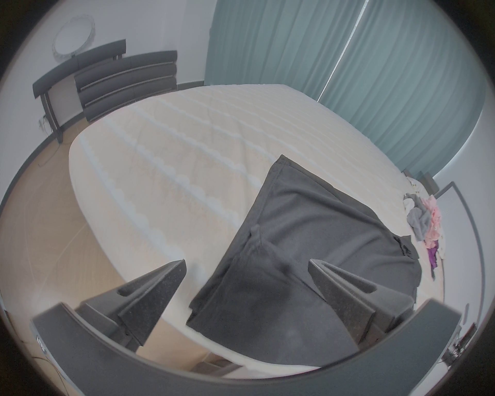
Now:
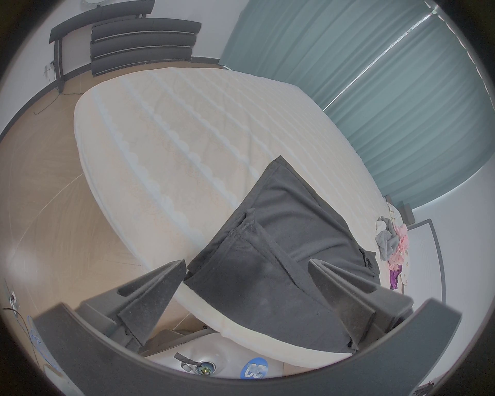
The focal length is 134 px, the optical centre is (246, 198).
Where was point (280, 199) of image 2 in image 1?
[291, 204]
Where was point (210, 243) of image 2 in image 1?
[212, 276]
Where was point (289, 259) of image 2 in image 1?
hidden
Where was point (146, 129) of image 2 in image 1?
[130, 162]
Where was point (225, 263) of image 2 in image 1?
[234, 297]
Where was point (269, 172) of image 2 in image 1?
[272, 176]
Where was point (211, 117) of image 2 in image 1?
[197, 134]
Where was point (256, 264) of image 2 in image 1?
[274, 292]
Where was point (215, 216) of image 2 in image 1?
[215, 242]
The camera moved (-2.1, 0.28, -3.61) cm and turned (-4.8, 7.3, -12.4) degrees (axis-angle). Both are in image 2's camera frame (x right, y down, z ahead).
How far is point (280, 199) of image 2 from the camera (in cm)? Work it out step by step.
In image 1: (291, 204)
Lens distortion: small
With the camera's turn undone = (291, 204) rotated by (4.8, -7.3, 12.4) degrees = (272, 200)
Shift in x = 272 - 280 = -8 px, too small to triangulate
Estimated depth: about 24.2 cm
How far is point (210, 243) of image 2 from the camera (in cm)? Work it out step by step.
In image 1: (212, 276)
Lens distortion: too large to triangulate
Estimated depth: about 16.2 cm
